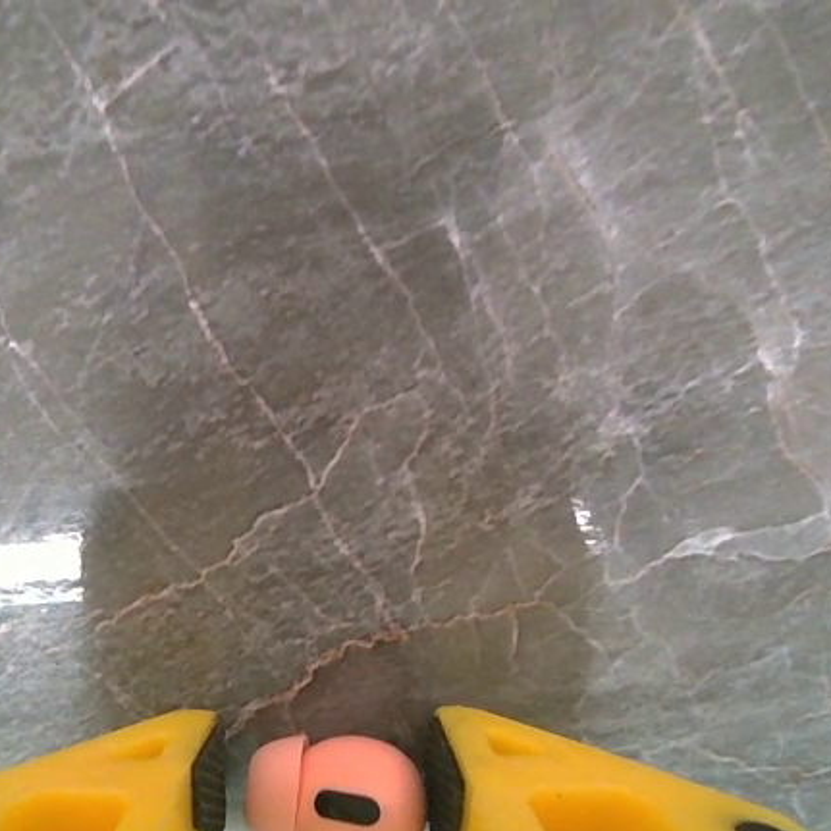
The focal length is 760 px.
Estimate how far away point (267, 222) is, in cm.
7.5
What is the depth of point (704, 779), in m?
0.093
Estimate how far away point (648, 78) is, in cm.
7.0
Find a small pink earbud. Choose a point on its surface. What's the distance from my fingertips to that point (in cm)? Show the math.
Where the fingertips would meet: pixel (328, 740), depth ≈ 9.3 cm
Small pink earbud: pixel (338, 801), depth ≈ 8.3 cm
Forward = object depth - fingertip depth = 8.3 - 9.3 = -1.0 cm
Right of the fingertips ≈ 0.1 cm
Down from the fingertips ≈ 0.3 cm
Total distance = √(forward² + right² + down²) = √((-1.0)² + 0.1² + 0.3²) = 1.0 cm
